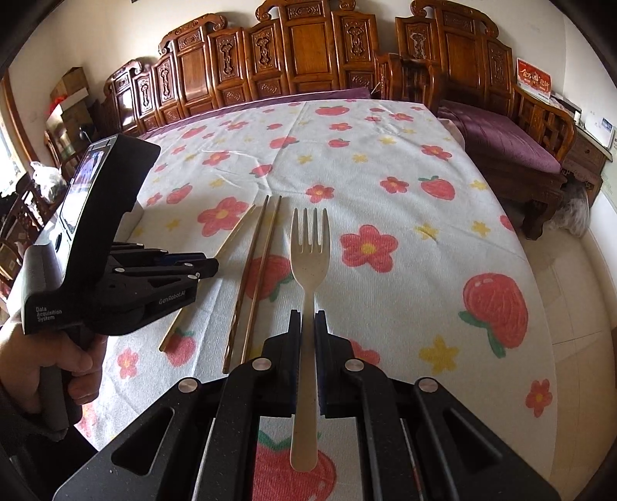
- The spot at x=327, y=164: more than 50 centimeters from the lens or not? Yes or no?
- No.
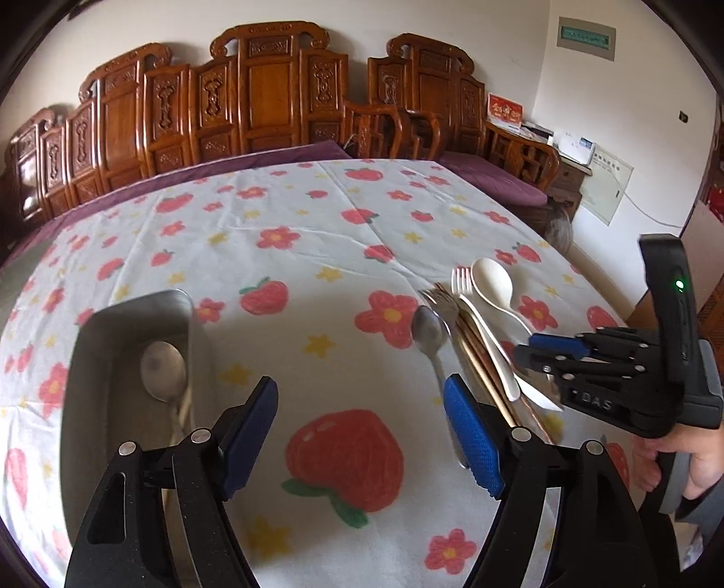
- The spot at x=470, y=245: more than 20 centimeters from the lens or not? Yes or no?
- Yes.
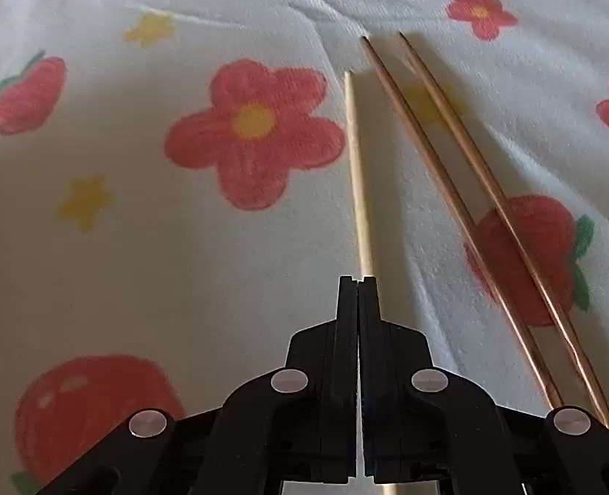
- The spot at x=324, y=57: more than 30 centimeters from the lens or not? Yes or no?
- No.
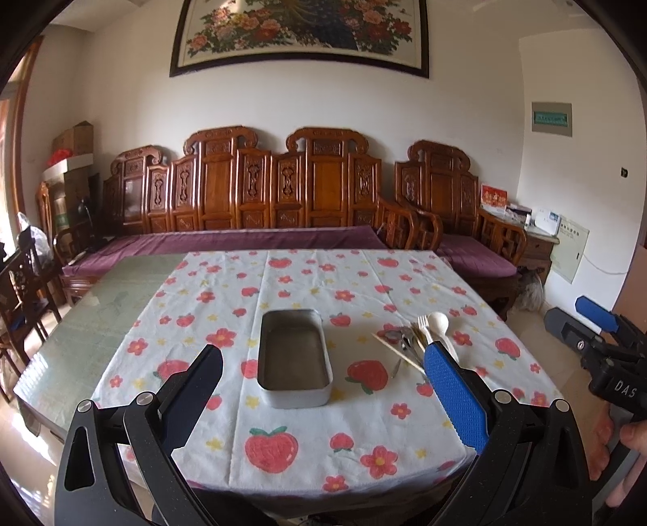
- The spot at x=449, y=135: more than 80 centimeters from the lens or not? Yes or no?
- Yes.
